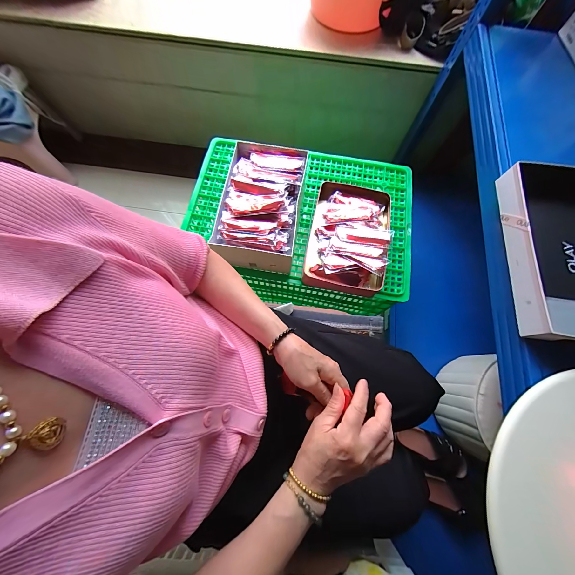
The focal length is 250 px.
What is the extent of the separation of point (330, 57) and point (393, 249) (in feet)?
2.24

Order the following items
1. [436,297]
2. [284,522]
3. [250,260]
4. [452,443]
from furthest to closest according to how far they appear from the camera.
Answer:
[436,297]
[452,443]
[250,260]
[284,522]

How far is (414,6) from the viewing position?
763mm

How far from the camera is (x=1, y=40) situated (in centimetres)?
104.2

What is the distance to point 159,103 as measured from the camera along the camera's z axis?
3.805 feet

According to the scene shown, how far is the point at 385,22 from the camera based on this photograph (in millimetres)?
820

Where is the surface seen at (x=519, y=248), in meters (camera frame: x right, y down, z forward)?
(0.384, -0.064, 0.411)

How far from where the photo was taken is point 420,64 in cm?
81.5

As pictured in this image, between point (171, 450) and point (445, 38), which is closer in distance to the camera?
point (171, 450)

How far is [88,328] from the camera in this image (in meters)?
0.18

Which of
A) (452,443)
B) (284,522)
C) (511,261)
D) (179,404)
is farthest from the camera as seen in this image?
(452,443)

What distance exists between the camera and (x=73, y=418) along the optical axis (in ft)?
0.56

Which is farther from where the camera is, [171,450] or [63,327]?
[171,450]

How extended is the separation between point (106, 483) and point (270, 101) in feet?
4.26

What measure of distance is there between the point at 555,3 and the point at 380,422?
111.3 cm

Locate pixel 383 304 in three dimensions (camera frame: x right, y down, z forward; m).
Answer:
(0.287, 0.051, 0.743)

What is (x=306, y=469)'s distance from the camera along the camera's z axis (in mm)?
281

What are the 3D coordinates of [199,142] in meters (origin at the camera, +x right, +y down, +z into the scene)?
(-0.466, -0.767, 1.315)

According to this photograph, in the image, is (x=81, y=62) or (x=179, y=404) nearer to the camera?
(x=179, y=404)

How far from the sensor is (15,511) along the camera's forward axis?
5.63 inches

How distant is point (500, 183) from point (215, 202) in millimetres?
685

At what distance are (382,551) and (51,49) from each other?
2051 millimetres

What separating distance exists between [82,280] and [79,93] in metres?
1.59
